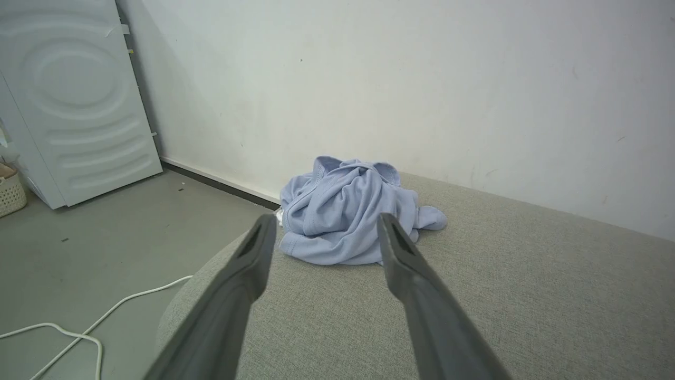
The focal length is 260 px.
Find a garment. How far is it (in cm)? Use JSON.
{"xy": [347, 214], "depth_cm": 31.7}
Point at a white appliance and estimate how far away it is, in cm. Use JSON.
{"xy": [74, 100], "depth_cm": 99.7}
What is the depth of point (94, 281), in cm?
79.4
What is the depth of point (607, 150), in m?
0.485
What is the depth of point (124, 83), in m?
1.133
